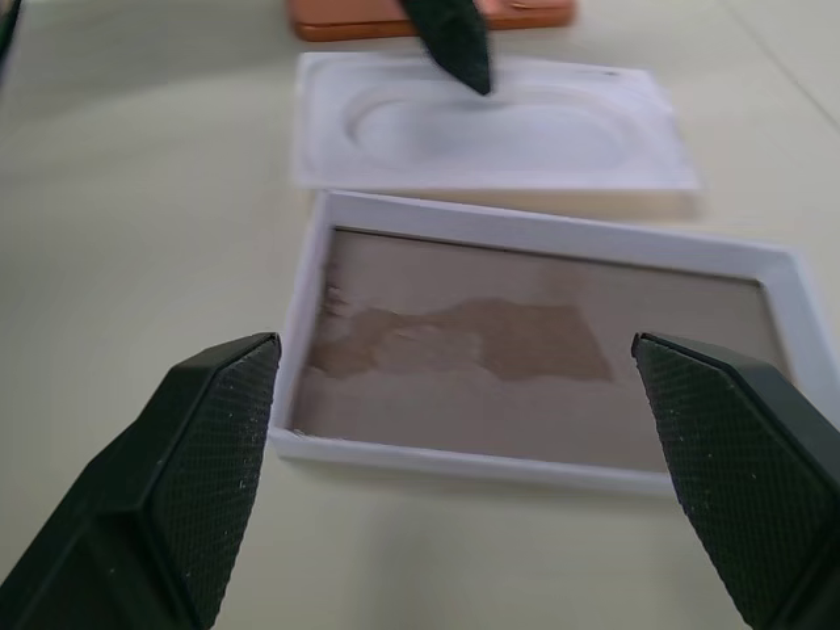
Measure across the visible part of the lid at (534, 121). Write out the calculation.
True size ≈ 18.7 cm
Edge pixels: (297, 121), (673, 121)
Apparent size = 673 - 297 = 376 px
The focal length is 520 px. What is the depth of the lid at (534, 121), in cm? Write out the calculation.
Depth = focal length × true size / apparent size = 520 × 18.7 / 376 = 25.9 cm
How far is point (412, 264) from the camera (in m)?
0.20
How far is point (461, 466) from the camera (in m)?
0.16
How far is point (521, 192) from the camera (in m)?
0.23
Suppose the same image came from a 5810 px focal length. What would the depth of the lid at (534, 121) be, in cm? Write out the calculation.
Depth = focal length × true size / apparent size = 5810 × 18.7 / 376 = 289.0 cm
